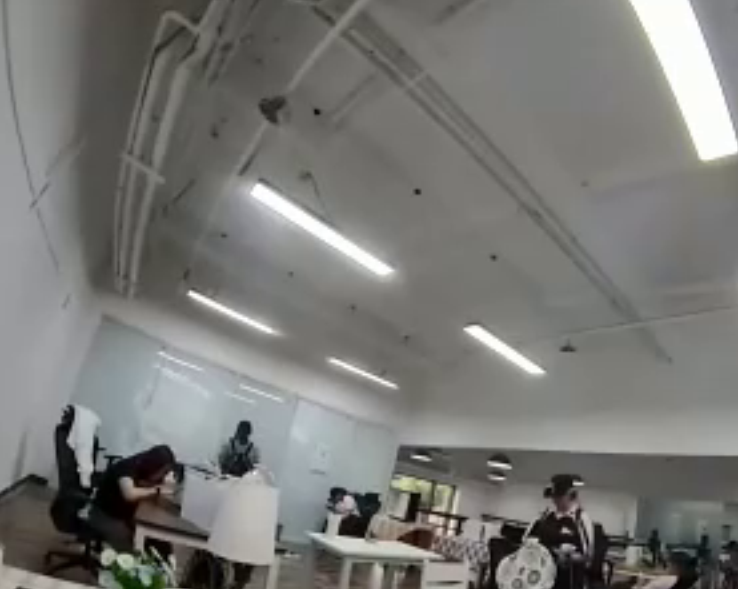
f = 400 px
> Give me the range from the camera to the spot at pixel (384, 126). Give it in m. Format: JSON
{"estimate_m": 3.13}
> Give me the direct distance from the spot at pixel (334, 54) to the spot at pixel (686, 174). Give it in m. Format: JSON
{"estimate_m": 2.42}
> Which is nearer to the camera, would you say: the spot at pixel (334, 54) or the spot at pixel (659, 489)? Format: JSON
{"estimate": "spot at pixel (334, 54)"}
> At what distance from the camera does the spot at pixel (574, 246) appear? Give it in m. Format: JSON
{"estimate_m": 2.99}
